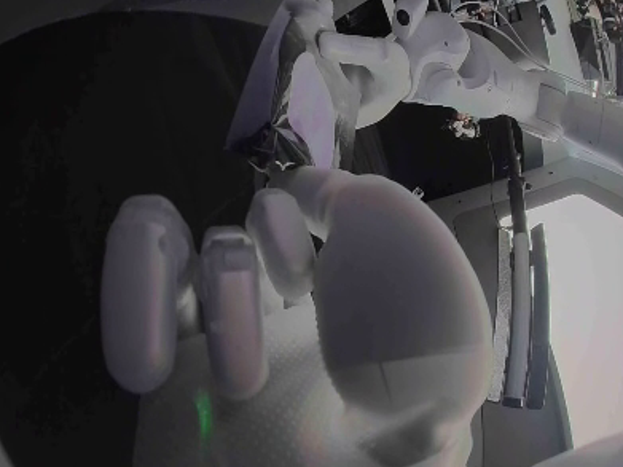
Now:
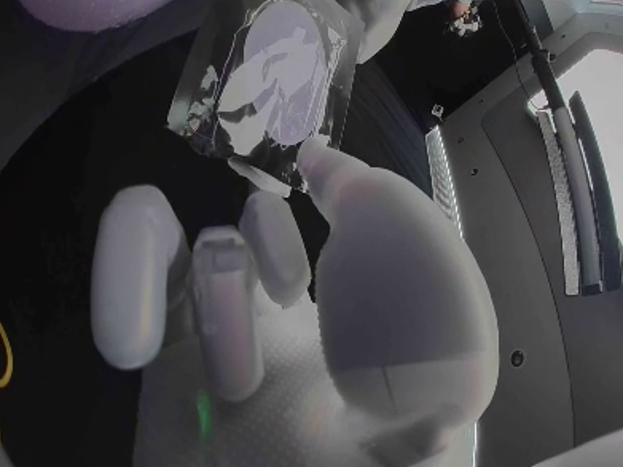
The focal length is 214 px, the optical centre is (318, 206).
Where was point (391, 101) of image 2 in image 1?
[377, 167]
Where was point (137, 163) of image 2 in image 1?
[131, 108]
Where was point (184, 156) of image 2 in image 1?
[174, 125]
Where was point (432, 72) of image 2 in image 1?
[422, 158]
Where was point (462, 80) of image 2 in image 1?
[447, 176]
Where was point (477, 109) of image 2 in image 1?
[453, 207]
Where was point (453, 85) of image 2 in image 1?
[437, 177]
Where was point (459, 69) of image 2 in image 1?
[447, 165]
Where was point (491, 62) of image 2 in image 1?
[478, 171]
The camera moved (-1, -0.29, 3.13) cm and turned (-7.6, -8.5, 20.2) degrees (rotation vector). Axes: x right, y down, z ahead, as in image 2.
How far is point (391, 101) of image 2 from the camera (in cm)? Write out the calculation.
In image 1: (377, 167)
Lens distortion: too large to triangulate
Estimated depth ≈ 216.9 cm
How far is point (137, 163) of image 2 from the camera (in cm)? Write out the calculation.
In image 1: (131, 108)
Lens distortion: too large to triangulate
Estimated depth ≈ 45.2 cm
